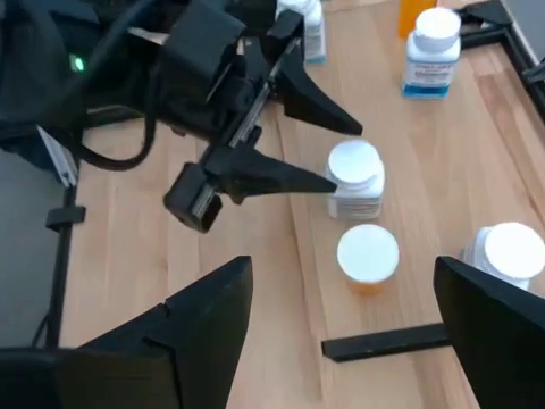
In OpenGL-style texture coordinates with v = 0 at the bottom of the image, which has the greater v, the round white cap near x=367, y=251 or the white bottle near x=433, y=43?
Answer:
the white bottle
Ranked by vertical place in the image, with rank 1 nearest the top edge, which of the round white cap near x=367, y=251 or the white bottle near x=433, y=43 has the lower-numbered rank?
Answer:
the white bottle
